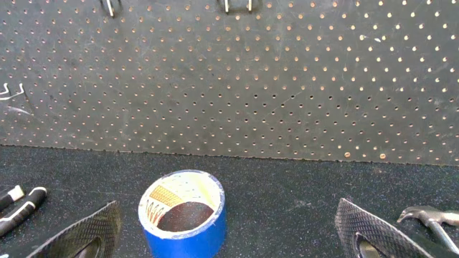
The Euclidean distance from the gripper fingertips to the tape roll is 0.208 metres.
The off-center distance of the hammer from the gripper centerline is 0.223 metres to the right.
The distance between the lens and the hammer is 0.257 metres.
